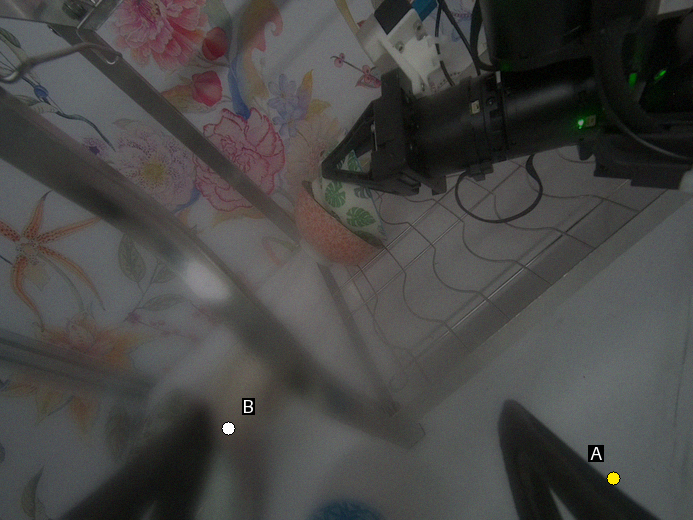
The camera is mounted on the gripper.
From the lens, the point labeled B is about 346mm away.
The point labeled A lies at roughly 173mm from the camera.
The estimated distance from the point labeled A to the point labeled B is 349mm.
